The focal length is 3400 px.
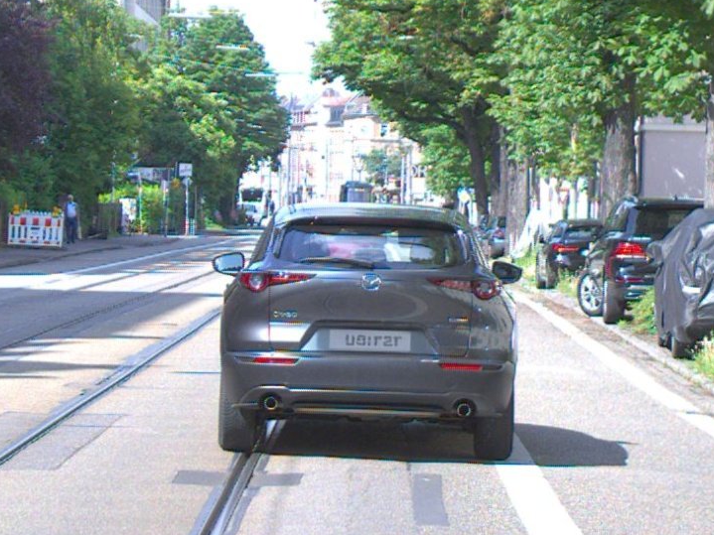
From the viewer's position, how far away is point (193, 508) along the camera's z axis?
16653 mm

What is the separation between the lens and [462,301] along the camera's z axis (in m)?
19.5

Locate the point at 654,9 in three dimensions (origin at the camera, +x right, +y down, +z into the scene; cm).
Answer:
(395, -342, 4543)

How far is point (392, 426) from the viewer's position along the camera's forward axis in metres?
20.5

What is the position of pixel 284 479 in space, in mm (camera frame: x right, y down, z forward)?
(-392, 1149, 18503)

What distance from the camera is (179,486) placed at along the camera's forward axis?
699 inches

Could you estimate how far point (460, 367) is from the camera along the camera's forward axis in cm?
1943

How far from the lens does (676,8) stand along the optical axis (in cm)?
4524

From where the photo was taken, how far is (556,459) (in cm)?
2083

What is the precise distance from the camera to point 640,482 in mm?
19532

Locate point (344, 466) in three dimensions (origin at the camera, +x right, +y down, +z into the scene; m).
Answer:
(-0.08, 1.14, 19.57)

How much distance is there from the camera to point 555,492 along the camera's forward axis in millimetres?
18315

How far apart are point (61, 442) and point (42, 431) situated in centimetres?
103

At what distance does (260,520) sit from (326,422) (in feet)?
13.7
